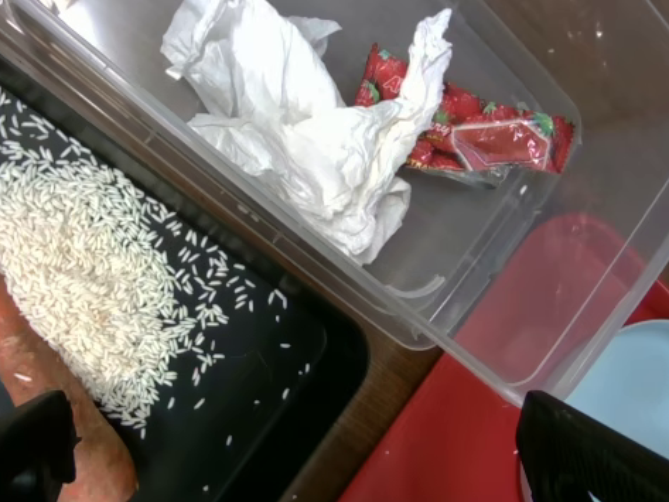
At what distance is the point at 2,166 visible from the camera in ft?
0.699

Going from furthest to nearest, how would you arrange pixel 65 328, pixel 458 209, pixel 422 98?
pixel 458 209 > pixel 422 98 > pixel 65 328

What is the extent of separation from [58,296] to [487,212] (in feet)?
0.818

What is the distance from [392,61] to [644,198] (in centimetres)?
14.2

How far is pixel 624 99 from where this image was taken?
264 millimetres

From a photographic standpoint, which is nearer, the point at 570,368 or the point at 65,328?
the point at 570,368

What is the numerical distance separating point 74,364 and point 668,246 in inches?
11.11

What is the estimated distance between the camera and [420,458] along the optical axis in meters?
0.294

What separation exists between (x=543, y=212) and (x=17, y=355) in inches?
11.91

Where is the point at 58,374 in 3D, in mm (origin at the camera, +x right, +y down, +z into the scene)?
(-134, 60, 211)

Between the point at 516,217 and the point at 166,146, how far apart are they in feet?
0.705

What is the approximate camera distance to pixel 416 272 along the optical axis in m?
0.280

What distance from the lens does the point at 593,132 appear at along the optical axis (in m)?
0.289

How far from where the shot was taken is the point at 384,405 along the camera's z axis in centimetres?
28.6

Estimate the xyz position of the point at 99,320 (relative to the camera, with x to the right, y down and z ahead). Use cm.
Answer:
(-12.1, 3.6, 22.8)

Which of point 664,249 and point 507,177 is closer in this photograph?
point 664,249

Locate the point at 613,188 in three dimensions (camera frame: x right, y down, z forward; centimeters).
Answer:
(14.6, -3.3, 25.2)

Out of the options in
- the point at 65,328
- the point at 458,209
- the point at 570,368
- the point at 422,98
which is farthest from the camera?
the point at 458,209

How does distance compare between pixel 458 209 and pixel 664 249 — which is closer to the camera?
pixel 664 249

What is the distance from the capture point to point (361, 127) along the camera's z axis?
0.221 m

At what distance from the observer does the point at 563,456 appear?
0.271 ft

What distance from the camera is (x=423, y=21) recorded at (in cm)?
25.2

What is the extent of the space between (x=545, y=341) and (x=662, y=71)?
14.9 cm
